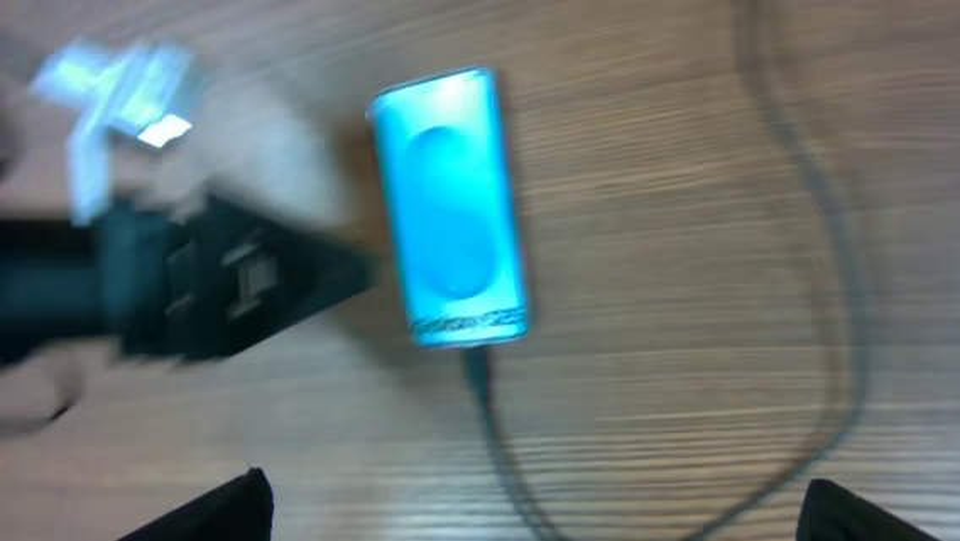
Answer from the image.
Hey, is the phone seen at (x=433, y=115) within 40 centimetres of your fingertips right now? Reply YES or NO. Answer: YES
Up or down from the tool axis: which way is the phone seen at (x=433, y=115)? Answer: up
